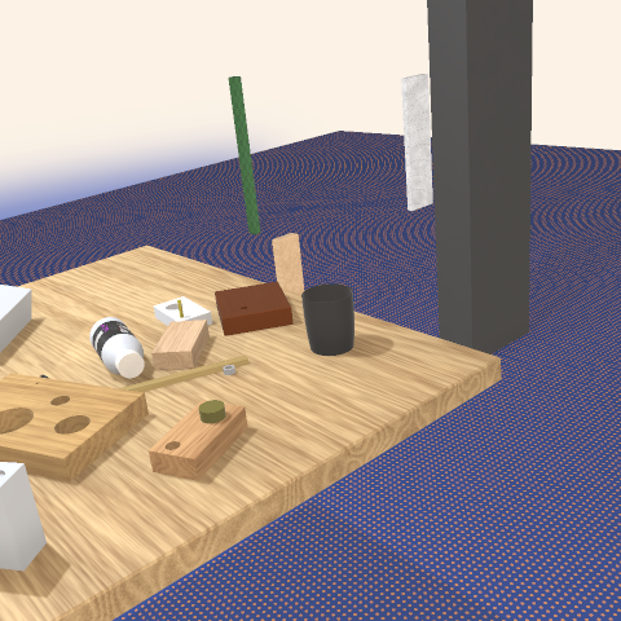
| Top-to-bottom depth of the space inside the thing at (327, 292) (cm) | 7 centimeters |
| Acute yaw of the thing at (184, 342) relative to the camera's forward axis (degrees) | 7° |
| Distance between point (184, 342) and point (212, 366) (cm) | 5 centimeters |
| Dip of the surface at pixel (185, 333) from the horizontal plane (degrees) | 0° |
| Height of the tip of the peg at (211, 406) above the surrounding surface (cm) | 1 centimeter |
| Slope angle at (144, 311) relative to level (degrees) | 0° |
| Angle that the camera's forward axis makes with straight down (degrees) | 68° |
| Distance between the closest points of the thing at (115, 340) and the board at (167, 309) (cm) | 6 centimeters |
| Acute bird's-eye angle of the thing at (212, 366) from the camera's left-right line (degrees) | 23° |
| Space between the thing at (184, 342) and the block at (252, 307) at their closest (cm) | 2 centimeters |
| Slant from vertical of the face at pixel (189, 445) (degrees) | 90° |
